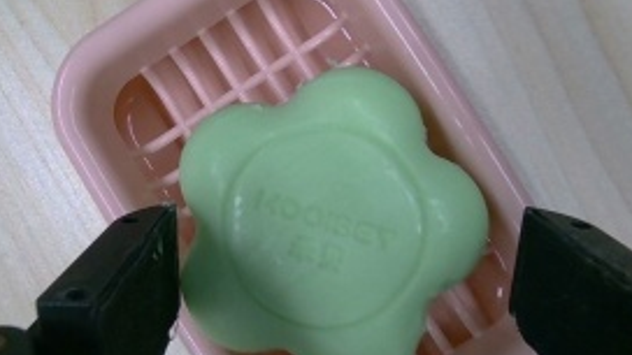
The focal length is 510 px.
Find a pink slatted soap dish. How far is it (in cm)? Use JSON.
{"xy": [105, 54], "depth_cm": 11.8}
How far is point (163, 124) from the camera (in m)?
0.136
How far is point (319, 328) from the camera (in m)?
0.096
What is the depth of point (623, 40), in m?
0.143
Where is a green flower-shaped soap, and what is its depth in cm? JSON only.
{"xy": [333, 221], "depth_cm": 9.5}
